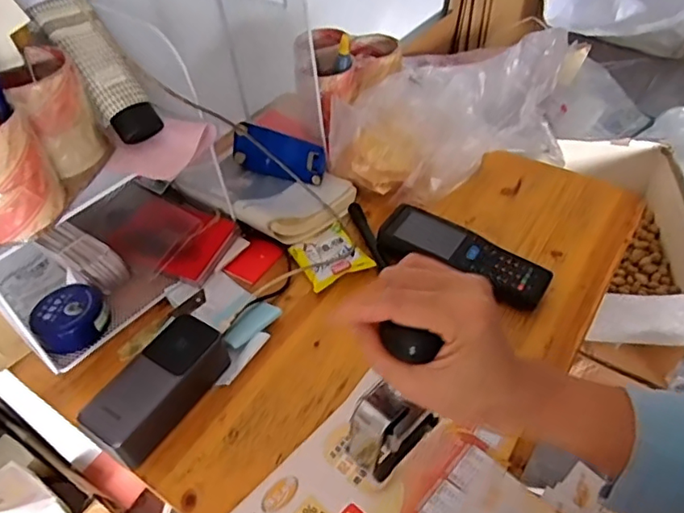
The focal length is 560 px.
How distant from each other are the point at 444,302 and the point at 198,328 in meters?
0.293

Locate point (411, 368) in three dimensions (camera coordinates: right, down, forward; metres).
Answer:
(0.039, 0.062, 0.309)

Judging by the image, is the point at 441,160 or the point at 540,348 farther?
the point at 441,160

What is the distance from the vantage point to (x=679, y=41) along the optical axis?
5.747 ft

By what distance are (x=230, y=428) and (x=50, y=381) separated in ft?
0.623

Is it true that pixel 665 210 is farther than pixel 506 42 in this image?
No

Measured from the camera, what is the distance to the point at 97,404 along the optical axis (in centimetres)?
46.1

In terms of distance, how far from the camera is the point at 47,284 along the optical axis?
0.621m

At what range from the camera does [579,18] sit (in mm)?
1737

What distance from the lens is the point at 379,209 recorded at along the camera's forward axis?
67.3cm

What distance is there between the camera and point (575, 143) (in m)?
0.969

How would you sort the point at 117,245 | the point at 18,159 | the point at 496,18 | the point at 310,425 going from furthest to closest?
the point at 496,18, the point at 117,245, the point at 310,425, the point at 18,159

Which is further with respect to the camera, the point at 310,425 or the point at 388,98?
the point at 388,98

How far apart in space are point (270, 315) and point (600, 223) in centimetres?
38.0

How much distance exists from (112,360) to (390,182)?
0.355m

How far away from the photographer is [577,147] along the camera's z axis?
3.190 feet

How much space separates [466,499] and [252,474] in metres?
0.174

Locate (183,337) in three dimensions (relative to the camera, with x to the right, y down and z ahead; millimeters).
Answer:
(-145, 74, 509)

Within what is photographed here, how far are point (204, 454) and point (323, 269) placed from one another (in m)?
0.216

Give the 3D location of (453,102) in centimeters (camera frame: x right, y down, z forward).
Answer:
(14.2, -19.5, 70.8)

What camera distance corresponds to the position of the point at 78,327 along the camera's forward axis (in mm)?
548

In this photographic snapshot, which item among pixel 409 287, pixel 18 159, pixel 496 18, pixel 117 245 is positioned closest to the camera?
pixel 409 287

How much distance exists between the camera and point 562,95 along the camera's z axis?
45.63 inches
